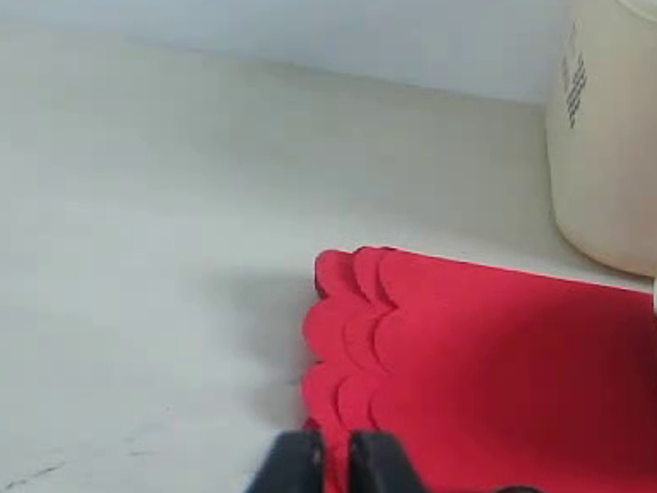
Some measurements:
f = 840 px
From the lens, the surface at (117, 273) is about 42.5 cm away.
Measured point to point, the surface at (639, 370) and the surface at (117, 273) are 25.9 cm apart.
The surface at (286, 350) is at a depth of 39.4 cm.
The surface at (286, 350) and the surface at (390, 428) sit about 6.7 cm from each other.
